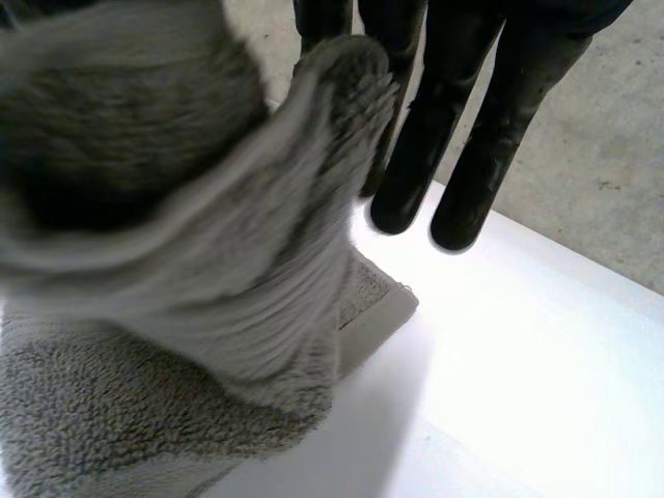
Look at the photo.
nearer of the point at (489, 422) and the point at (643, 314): the point at (489, 422)
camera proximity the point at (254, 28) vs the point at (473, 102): the point at (473, 102)
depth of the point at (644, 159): 0.569 m
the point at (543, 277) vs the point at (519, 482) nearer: the point at (519, 482)
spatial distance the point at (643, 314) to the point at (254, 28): 0.761 m
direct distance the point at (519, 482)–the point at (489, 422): 0.031 m
